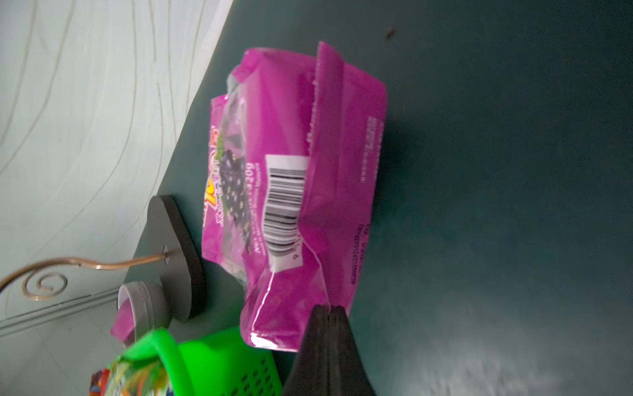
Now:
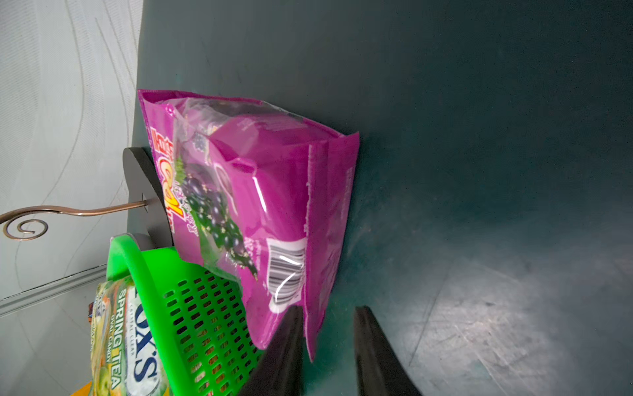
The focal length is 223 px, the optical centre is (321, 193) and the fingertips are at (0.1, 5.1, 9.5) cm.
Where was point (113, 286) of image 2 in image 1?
[136, 378]
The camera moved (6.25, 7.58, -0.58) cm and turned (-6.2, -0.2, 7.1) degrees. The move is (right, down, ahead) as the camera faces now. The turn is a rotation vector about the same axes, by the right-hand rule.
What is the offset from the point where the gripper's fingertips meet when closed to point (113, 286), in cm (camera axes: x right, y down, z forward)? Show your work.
Same point in image 1: (136, 378)
Lens distortion: small
With the camera's turn undone = (136, 378) rotated by (6.2, 0.2, -7.1) degrees = (173, 359)
Shift in y = 359 - 286 = 73 px
Pixels from centre = 359 - 193 = 166 px
Depth = (focal length * move down - pixels from centre * move ahead) / shift = (223 * 7.58 - 166 * (-0.58)) / 73 = (1690.34 - (-96.28)) / 73 = 1786.62 / 73 = 24.5 cm
Right of the camera: about -23.1 cm
Down from the camera: about 9.5 cm
From the fingertips = (right, down, depth) - fingertips = (-23.1, 9.5, 24.5) - (0.1, 5.1, 9.5) = (-23.2, 4.4, 15.0) cm
Is that point where the fingertips would close? no
